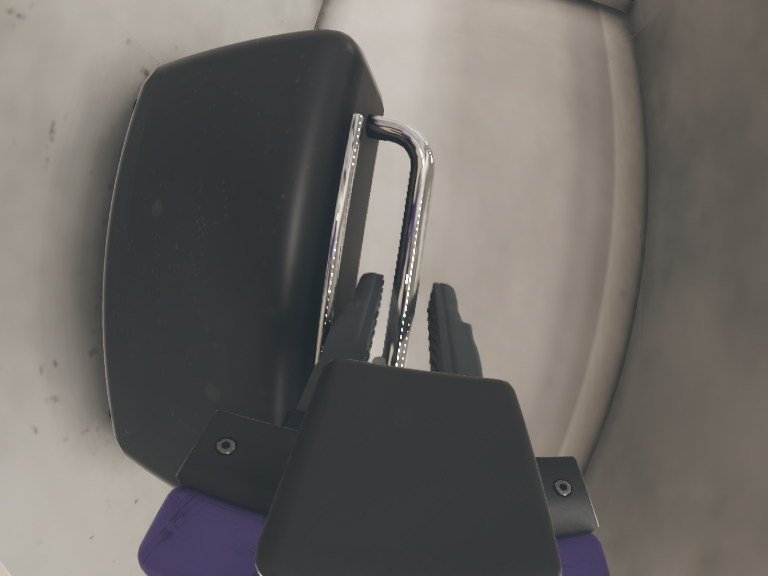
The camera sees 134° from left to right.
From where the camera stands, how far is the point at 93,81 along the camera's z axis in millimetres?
109

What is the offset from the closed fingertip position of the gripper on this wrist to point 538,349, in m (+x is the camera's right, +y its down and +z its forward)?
(0.153, 0.063, 0.152)

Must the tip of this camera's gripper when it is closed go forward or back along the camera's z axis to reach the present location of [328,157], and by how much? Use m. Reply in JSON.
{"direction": "back", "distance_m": 0.051}

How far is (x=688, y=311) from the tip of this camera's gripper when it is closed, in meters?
0.248

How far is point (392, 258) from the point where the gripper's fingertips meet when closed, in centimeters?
17.9

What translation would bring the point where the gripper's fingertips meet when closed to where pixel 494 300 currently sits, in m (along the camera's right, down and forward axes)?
(0.103, 0.010, 0.158)

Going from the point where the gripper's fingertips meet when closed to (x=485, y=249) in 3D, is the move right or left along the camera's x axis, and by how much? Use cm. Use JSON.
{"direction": "right", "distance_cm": 9.3}

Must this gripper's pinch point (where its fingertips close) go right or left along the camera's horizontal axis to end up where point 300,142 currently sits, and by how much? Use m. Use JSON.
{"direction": "left", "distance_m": 0.043}

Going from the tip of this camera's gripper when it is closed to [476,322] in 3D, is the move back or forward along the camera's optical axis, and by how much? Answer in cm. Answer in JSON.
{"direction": "forward", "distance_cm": 16.3}

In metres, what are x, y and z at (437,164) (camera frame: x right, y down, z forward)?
(0.057, -0.131, 0.328)

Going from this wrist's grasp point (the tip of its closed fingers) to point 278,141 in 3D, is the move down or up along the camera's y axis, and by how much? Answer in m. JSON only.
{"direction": "up", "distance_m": 0.058}

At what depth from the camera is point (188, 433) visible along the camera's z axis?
128 millimetres

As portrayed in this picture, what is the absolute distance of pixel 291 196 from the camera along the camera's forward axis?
11.4 cm

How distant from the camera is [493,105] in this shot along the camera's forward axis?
31.1cm

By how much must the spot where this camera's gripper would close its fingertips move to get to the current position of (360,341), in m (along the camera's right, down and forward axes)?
(-0.019, 0.016, -0.058)

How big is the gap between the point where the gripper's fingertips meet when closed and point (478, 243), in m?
0.186

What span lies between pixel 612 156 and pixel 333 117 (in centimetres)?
33.7

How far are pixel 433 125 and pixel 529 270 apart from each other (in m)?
0.186

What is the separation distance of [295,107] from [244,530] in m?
0.130

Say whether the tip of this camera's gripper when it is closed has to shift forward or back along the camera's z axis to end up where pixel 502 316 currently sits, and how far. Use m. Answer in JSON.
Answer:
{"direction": "forward", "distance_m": 0.158}
